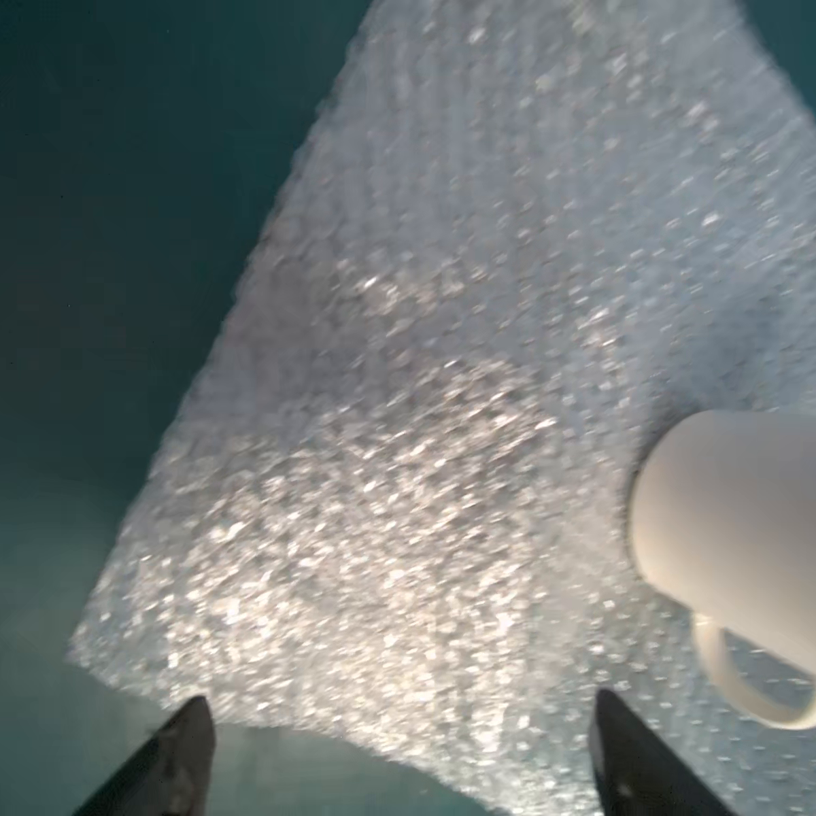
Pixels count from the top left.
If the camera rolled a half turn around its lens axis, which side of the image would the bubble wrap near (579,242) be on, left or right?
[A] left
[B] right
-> A
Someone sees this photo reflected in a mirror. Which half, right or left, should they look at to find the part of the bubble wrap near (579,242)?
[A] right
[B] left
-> B
